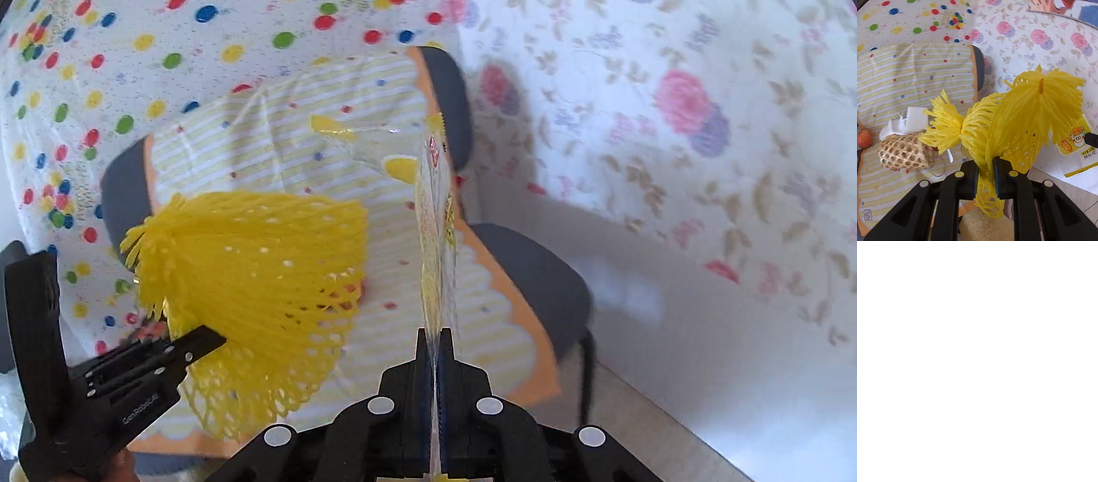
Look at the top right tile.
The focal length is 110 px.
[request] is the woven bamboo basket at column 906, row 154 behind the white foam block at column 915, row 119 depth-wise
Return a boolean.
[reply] False
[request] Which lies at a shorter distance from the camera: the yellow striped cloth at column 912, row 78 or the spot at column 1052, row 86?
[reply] The spot at column 1052, row 86
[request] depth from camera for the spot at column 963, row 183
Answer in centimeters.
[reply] 7.2 cm
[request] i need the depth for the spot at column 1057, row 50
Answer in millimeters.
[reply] 438 mm
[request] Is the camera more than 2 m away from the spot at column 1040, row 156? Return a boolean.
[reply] False
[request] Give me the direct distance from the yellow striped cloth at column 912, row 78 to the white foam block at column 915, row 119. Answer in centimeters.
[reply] 17.5 cm
